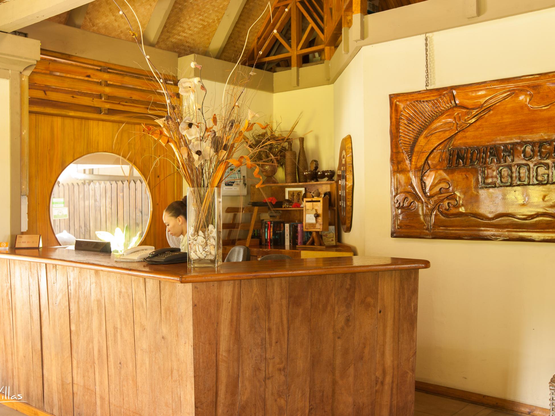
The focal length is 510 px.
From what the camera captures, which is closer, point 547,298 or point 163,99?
point 547,298

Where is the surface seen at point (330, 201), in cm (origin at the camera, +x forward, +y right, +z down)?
(550, 57, -7)

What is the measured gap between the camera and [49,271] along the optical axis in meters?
3.35

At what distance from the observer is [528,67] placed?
11.7ft

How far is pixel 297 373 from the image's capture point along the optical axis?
2491mm

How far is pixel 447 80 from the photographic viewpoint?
3.92 meters

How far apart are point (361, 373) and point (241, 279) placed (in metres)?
0.84

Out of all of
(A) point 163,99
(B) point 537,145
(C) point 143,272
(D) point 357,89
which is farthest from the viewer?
(A) point 163,99

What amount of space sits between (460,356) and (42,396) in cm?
297

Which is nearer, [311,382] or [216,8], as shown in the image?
[311,382]

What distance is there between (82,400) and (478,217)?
9.57 ft

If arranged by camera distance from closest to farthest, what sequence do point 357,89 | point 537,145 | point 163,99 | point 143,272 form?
point 143,272 < point 537,145 < point 357,89 < point 163,99

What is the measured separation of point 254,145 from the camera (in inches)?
237

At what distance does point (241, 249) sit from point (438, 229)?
61.0 inches

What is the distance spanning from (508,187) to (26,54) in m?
4.01

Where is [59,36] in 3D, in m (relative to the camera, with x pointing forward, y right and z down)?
(4.93, -2.04, -1.61)

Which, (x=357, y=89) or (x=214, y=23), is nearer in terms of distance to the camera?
(x=357, y=89)

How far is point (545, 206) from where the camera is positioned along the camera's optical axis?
3.47 meters

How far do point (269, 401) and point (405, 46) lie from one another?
118 inches

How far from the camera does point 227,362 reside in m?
2.36

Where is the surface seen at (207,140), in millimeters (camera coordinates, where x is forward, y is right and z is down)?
(2650, -358, -347)

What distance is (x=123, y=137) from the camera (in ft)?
18.0

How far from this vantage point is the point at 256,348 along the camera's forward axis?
94.9 inches
